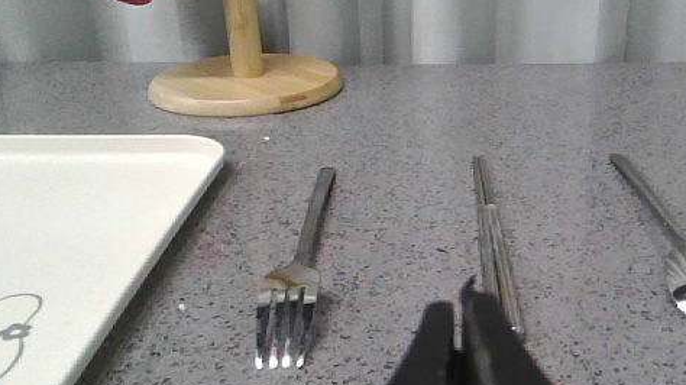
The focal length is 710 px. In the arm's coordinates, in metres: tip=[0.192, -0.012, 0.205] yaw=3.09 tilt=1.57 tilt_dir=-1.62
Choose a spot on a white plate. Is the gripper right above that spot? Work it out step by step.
White plate: at (89, 209)
Going straight down, the gripper lands: below the image
Error right in the image ≈ -0.198 m
Error up in the image ≈ 0.247 m
Image right, in the arm's axes = (cos(yaw), sin(yaw)) = (cos(3.09), sin(3.09)) = (-0.999, 0.052)
Image up, in the arm's axes = (-sin(yaw), cos(yaw)) = (-0.052, -0.999)
Move = error right * image right + error up * image up = -0.198 * (-0.999, 0.052) + 0.247 * (-0.052, -0.999) = (0.185, -0.257) m
New position = tip + move = (0.192, -0.012) + (0.185, -0.257) = (0.377, -0.269) m
Length of the move = sqrt(0.185^2 + (-0.257)^2) = 0.317 m
Lined up (within 0.02 m)? 0.317 >= 0.02, so no
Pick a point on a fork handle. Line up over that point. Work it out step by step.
Fork handle: at (304, 255)
Going straight down, the gripper lands: below the image
Error right in the image ≈ -0.075 m
Error up in the image ≈ 0.200 m
Image right, in the arm's axes = (cos(yaw), sin(yaw)) = (cos(3.09), sin(3.09)) = (-0.999, 0.052)
Image up, in the arm's axes = (-sin(yaw), cos(yaw)) = (-0.052, -0.999)
Move = error right * image right + error up * image up = -0.075 * (-0.999, 0.052) + 0.200 * (-0.052, -0.999) = (0.065, -0.204) m
New position = tip + move = (0.192, -0.012) + (0.065, -0.204) = (0.257, -0.216) m
Length of the move = sqrt(0.065^2 + (-0.204)^2) = 0.214 m
Lined up to begin with (within 0.02 m)? 0.214 >= 0.02, so no
